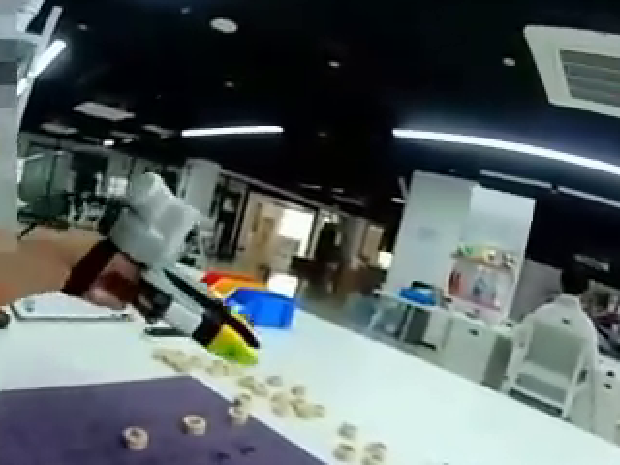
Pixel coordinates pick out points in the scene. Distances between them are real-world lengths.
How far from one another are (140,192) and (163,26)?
139.60 inches

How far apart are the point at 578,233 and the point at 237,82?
4.732m

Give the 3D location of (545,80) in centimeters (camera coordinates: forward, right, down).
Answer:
(222.8, 153.6, -106.7)

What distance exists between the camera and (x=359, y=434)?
530mm

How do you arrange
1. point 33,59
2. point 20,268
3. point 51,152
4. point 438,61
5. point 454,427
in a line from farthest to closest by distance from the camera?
point 51,152, point 438,61, point 33,59, point 454,427, point 20,268

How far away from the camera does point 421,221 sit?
5385mm

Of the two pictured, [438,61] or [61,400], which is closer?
[61,400]

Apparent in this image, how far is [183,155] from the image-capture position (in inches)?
208.84

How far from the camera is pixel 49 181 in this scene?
4.734 metres

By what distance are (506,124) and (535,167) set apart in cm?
134.5

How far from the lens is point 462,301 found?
3.839 m

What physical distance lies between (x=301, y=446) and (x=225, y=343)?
19.7 centimetres

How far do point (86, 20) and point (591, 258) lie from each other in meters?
6.463

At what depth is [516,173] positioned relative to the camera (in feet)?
15.595

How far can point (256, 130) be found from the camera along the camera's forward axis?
17.377ft

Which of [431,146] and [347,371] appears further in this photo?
[431,146]

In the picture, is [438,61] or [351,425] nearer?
[351,425]

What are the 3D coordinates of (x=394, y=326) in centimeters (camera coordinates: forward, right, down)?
(430.8, 93.1, 99.6)

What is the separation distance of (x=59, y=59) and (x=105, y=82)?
73.8 cm

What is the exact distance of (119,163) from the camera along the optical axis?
16.953 ft

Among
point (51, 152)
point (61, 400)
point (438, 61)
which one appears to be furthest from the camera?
point (51, 152)

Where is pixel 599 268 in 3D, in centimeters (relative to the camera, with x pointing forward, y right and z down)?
(457.0, 398.5, 24.8)

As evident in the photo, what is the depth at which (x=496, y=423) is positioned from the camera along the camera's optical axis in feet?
2.346
